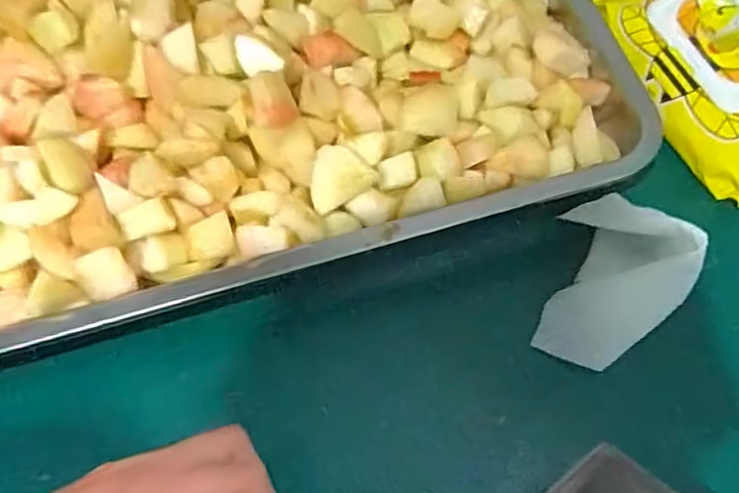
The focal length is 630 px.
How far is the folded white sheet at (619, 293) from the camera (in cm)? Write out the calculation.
Edges: (648, 207), (583, 368)
True size ≈ 9.9 cm
Size in the image = √((648 − 583)² + (368 − 207)²) = 174 px
Depth = focal length × true size ÷ size in the image = 630 × 9.9 ÷ 174 = 35.8 cm
